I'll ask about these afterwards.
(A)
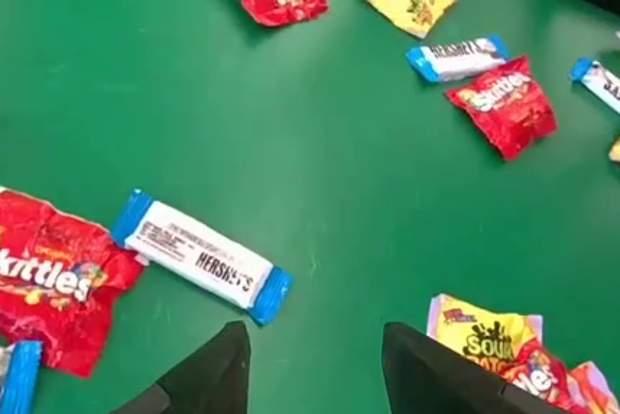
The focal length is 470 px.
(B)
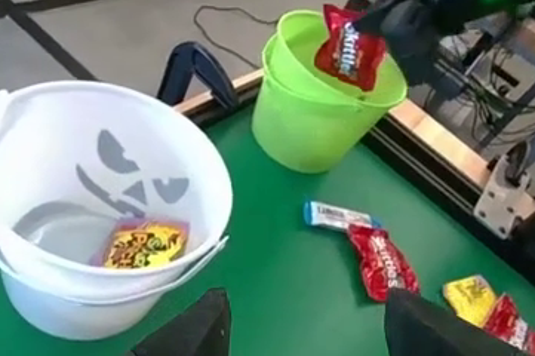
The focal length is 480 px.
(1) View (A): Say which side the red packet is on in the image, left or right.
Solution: left
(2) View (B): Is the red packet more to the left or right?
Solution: right
